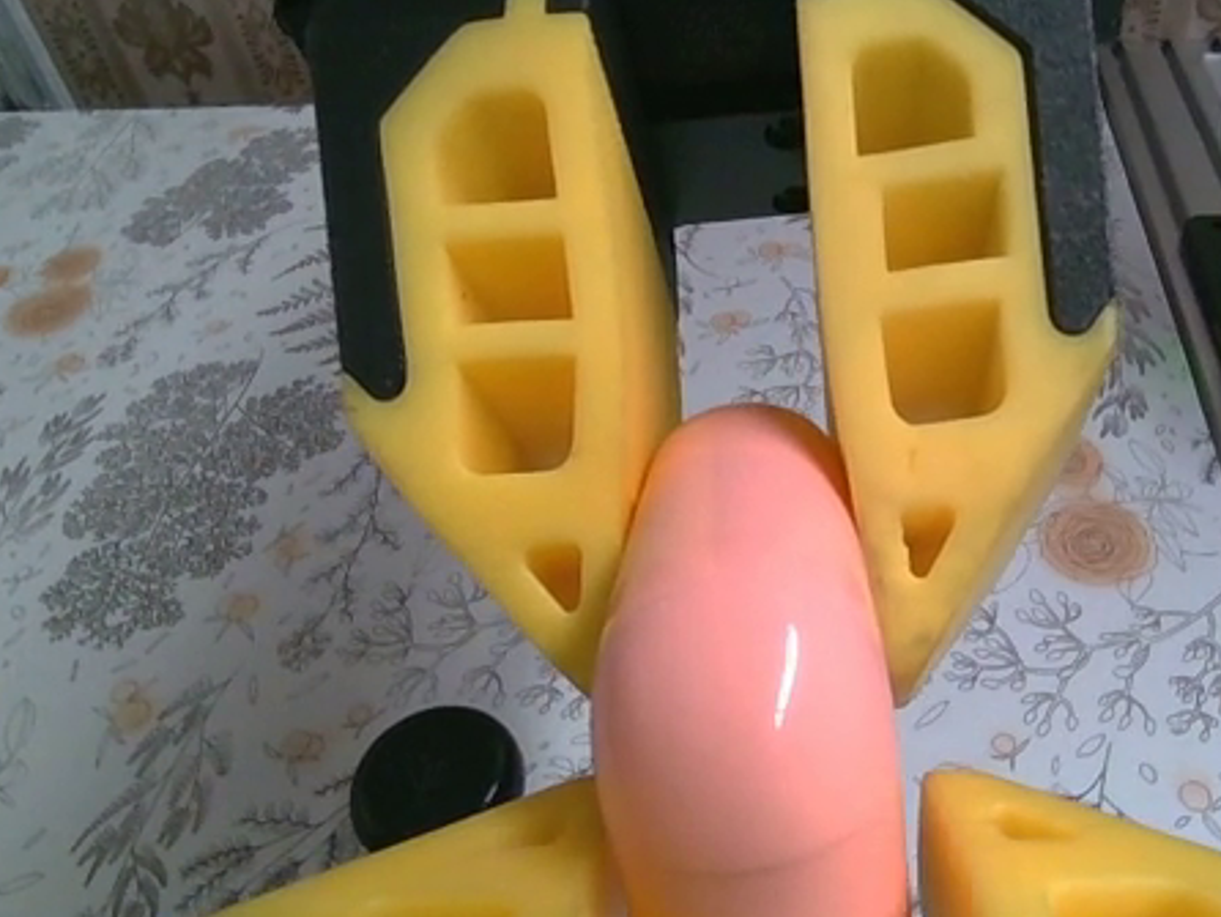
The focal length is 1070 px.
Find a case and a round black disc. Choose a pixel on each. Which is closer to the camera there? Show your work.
Case: pixel (746, 762), depth: about 6.6 cm
Round black disc: pixel (442, 773), depth: about 30.1 cm
Compare the depths: 6.6 < 30.1
Closer to the camera: case
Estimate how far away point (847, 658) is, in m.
0.072
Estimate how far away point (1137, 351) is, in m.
0.447
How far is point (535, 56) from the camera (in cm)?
9.6
